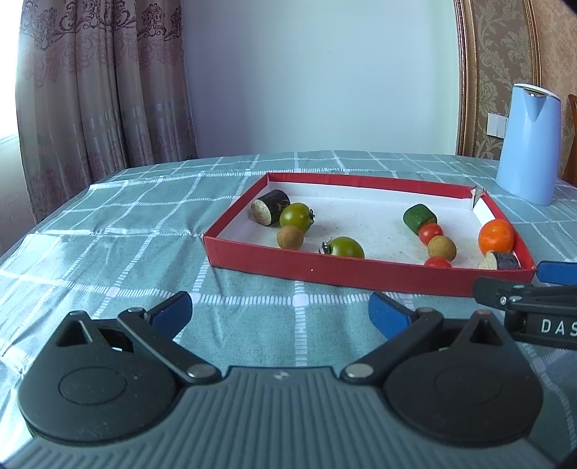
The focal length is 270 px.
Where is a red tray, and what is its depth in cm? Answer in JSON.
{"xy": [363, 209], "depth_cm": 33.8}
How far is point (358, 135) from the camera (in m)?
1.067
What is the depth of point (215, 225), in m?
0.260
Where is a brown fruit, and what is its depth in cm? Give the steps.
Pixel: (289, 236)
Opposite edges: (276, 237), (303, 237)
Apparent size = 303 - 276 = 27 px
True size ≈ 2.6 cm
Distance from the camera = focal length · true size / apparent size = 270 · 2.6 / 27 = 26.0 cm
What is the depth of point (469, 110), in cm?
75.7
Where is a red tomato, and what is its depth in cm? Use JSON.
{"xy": [429, 230], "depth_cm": 24.9}
